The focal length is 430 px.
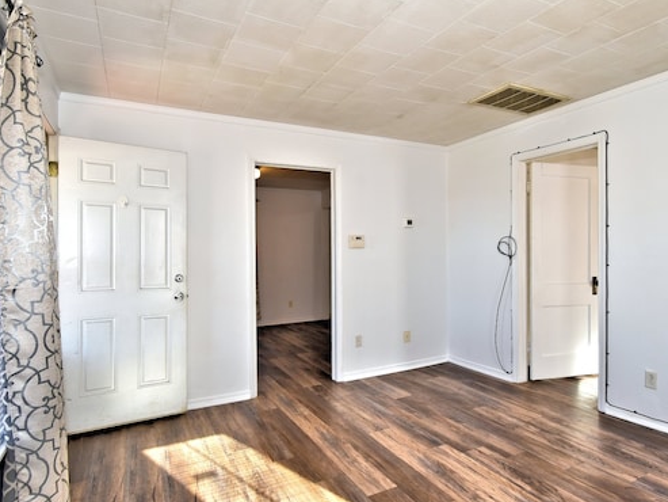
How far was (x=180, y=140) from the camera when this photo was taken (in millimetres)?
3536

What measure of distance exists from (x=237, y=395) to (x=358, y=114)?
2.58 metres

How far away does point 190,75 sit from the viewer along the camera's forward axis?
2.83 m

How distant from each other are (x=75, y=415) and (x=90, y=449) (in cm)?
30

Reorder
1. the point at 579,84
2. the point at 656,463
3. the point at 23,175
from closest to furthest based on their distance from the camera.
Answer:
the point at 23,175, the point at 656,463, the point at 579,84

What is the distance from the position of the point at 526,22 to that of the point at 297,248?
18.5 feet

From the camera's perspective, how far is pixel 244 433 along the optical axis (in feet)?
9.89

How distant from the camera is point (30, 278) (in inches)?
63.8

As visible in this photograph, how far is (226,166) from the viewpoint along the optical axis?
12.0 ft

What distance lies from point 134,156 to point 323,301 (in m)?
4.78

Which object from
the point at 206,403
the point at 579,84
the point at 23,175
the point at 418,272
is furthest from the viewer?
the point at 418,272

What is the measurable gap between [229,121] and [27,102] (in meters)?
2.12

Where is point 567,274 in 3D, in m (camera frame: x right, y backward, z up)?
(2.26, -3.97, -0.23)

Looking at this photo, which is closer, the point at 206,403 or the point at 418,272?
the point at 206,403

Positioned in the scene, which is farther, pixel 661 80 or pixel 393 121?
pixel 393 121

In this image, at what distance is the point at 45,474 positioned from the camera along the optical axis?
5.37ft

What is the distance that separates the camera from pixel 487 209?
4.17m

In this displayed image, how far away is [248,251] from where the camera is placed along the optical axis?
3.71 m

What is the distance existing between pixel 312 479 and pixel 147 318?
1708 millimetres

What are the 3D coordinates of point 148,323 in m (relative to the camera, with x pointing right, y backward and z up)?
(-1.36, -3.25, -0.53)

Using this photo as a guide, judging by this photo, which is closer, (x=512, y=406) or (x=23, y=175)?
(x=23, y=175)

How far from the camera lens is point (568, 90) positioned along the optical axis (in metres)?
2.96

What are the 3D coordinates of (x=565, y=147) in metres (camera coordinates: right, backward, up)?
(1.91, -3.37, 0.85)
